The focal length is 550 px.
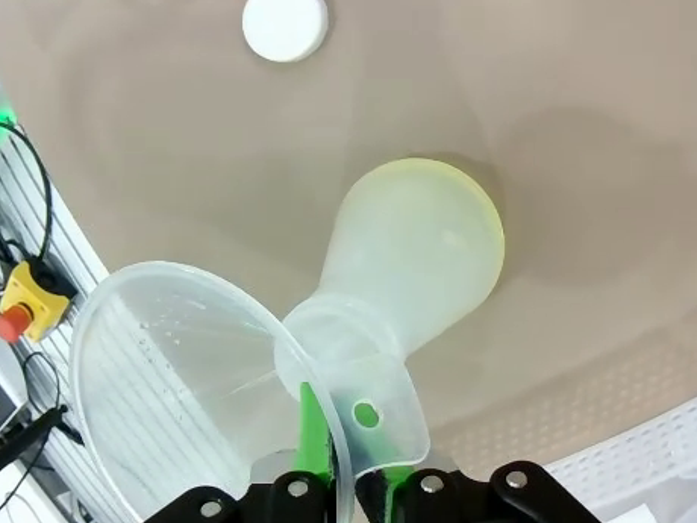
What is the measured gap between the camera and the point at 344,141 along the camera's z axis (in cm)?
33.9

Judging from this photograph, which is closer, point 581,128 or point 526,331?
point 581,128

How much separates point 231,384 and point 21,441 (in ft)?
1.931

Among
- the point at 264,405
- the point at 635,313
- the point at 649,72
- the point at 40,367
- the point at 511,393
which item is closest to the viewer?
the point at 264,405

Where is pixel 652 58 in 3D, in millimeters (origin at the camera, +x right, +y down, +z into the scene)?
(176, -117, 268)

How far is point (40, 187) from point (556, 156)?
596 mm

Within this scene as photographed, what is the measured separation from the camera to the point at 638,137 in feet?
0.934

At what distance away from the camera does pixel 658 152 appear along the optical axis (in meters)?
0.283

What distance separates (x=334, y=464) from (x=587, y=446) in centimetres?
30.5

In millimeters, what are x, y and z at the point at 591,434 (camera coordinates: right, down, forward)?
(173, 120, 349)

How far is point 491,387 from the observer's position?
0.360 meters

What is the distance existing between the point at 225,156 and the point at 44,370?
0.551 m

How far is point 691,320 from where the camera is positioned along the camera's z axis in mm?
305

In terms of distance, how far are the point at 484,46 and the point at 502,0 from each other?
0.098 feet

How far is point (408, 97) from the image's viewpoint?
1.047ft

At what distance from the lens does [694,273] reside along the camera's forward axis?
296 mm

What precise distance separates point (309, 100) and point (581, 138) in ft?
0.550

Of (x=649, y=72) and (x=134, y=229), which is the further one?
(x=134, y=229)

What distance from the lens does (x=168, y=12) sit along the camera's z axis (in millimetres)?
344

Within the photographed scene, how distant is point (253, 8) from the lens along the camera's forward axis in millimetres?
314

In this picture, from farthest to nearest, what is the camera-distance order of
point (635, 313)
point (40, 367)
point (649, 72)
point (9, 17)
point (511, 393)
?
point (40, 367), point (9, 17), point (511, 393), point (635, 313), point (649, 72)

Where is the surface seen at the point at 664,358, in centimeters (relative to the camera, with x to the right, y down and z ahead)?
(21.0, 6.2, 31.8)

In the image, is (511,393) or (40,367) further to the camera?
(40,367)
